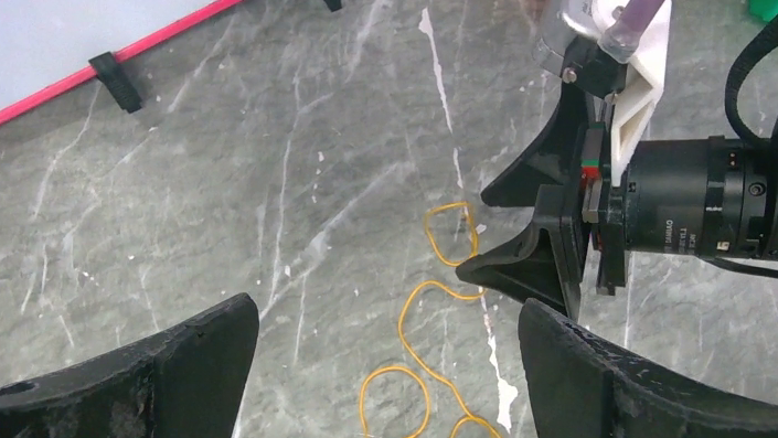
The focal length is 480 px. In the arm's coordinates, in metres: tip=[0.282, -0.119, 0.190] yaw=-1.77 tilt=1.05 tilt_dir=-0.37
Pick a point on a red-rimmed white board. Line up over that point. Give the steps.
Red-rimmed white board: pixel (25, 28)
Where the gripper would land: (321, 307)
Offset right in the picture: about -0.168 m
Offset up in the picture: about 0.147 m
Picture right, in the arm's axes = (cos(yaw), sin(yaw)) = (cos(-1.77), sin(-1.77)) = (-0.198, -0.980)
Picture up, in the arm's axes = (-sin(yaw), cos(yaw)) = (0.980, -0.198)
Move = offset right * picture right + offset up * picture up = -0.168 * (-0.198, -0.980) + 0.147 * (0.980, -0.198) = (0.177, 0.136) m
Target = tip + move = (0.282, -0.119) + (0.177, 0.136) = (0.459, 0.017) m
Length of the move = sqrt(0.177^2 + 0.136^2) = 0.223 m
Lined up to begin with (within 0.02 m)? 0.223 >= 0.02, so no
